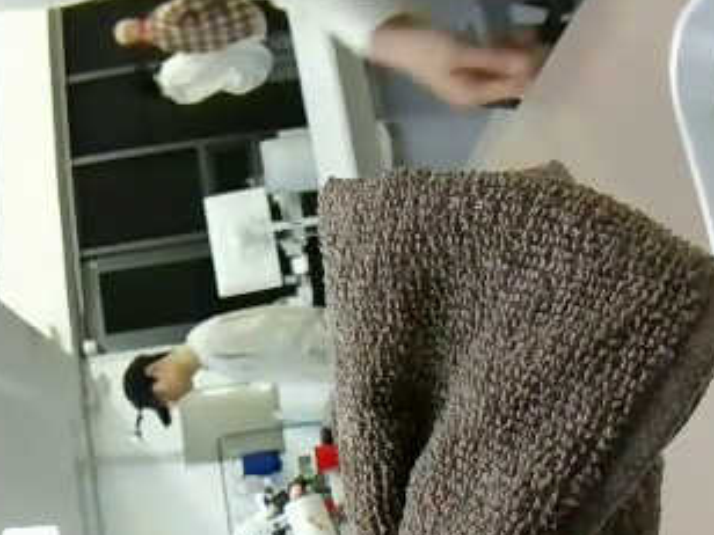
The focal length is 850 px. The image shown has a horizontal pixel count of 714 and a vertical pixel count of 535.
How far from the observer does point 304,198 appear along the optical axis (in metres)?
5.149

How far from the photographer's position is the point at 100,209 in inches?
204.81

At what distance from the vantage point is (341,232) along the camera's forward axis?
13.1 cm

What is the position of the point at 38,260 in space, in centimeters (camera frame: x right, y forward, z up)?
(-195.4, 497.3, 7.6)

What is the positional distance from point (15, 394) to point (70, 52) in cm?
233.3

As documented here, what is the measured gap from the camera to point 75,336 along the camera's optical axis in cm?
511.9

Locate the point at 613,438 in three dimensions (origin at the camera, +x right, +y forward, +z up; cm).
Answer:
(3.2, 10.1, -2.0)

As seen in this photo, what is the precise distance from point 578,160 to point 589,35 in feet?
0.349

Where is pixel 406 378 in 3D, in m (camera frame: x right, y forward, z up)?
(0.007, 0.123, -0.016)

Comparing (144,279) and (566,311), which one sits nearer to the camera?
(566,311)

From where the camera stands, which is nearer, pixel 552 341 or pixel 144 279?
pixel 552 341

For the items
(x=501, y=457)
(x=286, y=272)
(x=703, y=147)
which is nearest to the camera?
(x=501, y=457)

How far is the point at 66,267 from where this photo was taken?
5.047 meters

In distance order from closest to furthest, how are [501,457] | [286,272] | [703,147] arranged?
[501,457] → [703,147] → [286,272]

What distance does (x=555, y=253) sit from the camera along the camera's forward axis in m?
0.110

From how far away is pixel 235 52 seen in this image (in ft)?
15.472

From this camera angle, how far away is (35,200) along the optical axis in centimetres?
499.6

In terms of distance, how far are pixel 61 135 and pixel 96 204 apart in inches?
19.72

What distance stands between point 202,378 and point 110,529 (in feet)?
8.952

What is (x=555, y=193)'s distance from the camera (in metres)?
0.113

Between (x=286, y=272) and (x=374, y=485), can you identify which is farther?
(x=286, y=272)

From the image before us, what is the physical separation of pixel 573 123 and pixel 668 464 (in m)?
0.275

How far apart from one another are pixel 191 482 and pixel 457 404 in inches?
208.22
